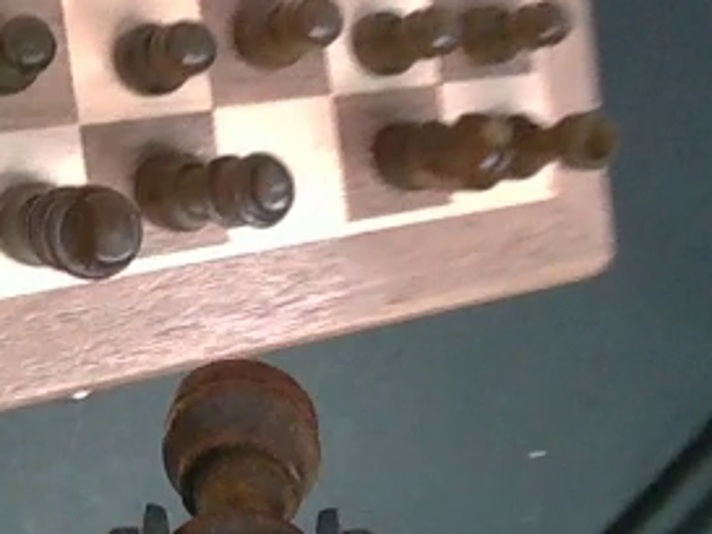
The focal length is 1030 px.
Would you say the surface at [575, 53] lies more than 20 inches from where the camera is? No.
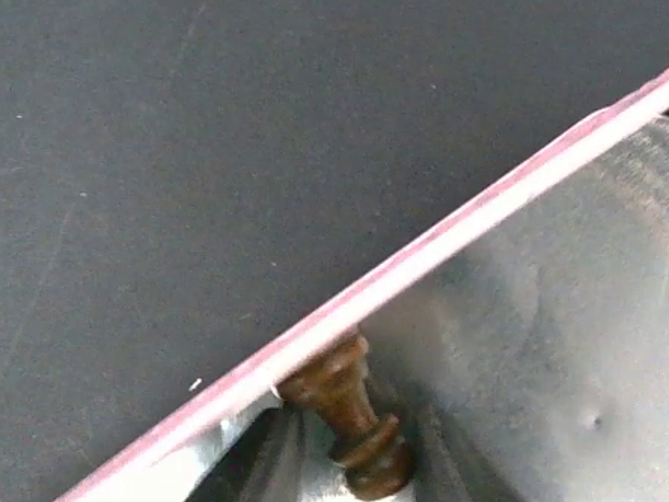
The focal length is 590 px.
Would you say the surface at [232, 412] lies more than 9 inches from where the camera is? No.
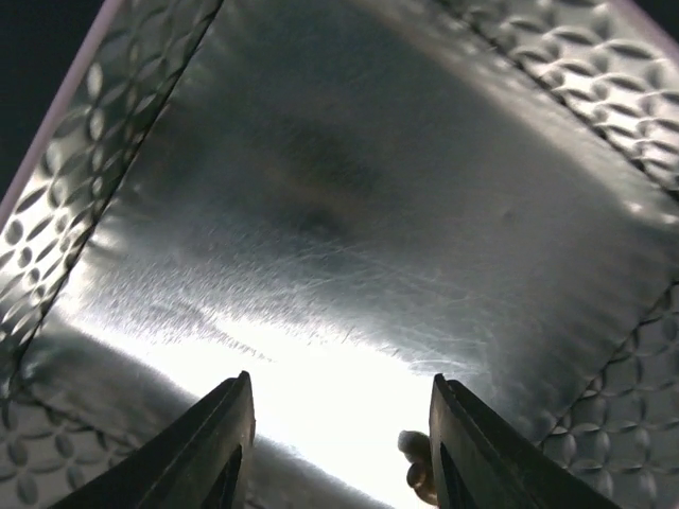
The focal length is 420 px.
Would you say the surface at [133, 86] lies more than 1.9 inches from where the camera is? Yes.
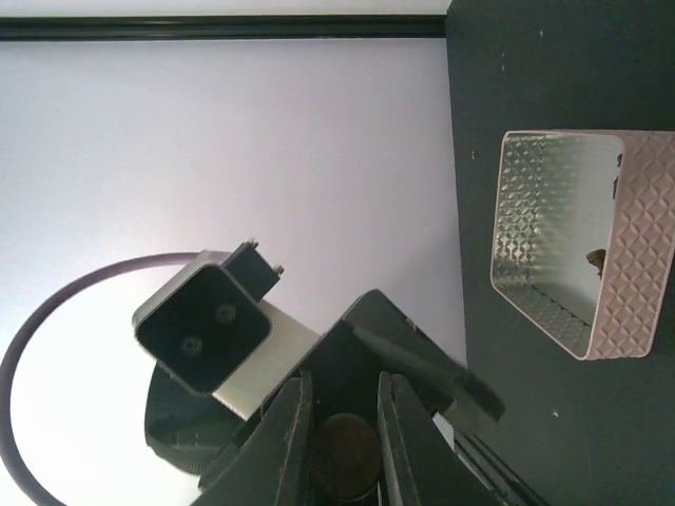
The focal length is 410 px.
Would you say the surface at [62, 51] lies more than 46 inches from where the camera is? No.
